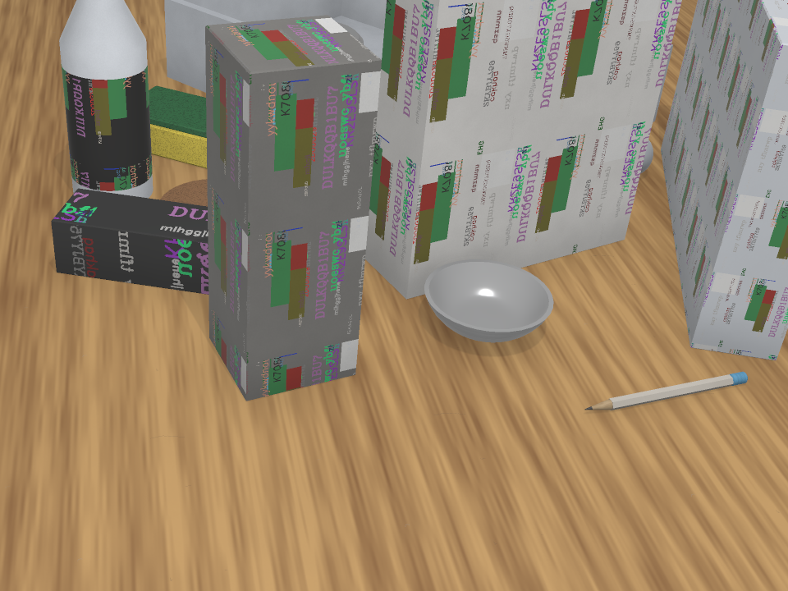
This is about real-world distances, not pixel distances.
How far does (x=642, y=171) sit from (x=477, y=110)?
27.8cm

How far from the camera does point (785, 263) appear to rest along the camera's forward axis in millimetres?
655

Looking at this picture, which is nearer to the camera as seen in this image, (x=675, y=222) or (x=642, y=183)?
(x=675, y=222)

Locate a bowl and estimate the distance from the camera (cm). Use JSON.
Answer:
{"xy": [487, 300], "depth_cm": 71.8}

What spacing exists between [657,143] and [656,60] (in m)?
0.248

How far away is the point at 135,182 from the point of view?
782 mm

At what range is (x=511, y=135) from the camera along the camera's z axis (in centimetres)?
68.9

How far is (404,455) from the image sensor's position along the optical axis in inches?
23.18

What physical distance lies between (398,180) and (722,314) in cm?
22.5

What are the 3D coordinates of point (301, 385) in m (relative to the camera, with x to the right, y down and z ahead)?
(-0.055, 0.053, 0.628)

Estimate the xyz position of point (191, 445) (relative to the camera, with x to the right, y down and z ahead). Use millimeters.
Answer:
(-111, 82, 581)

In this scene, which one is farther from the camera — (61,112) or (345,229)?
(61,112)

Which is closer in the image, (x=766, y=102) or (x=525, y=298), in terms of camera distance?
(x=766, y=102)

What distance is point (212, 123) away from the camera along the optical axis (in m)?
0.572

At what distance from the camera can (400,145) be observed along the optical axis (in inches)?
26.62

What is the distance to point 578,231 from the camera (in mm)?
776

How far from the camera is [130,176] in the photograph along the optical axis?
2.544 ft

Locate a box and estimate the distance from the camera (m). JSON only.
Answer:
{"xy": [288, 198], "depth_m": 0.552}

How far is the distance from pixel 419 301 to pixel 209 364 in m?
0.153
